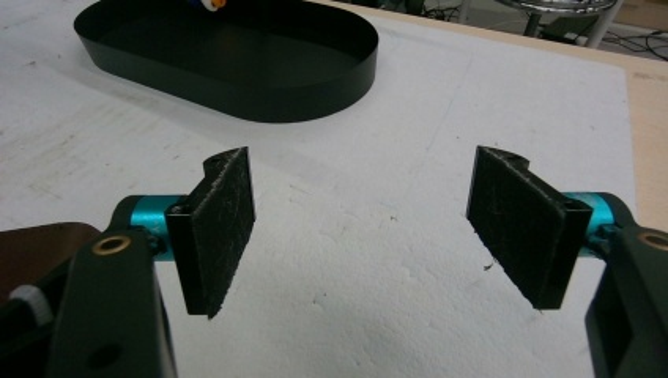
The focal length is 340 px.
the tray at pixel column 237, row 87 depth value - 0.23 m
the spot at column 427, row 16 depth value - 1.84 m
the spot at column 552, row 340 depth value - 0.15 m
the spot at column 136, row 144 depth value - 0.24 m
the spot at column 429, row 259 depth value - 0.17 m
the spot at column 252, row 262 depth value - 0.17 m
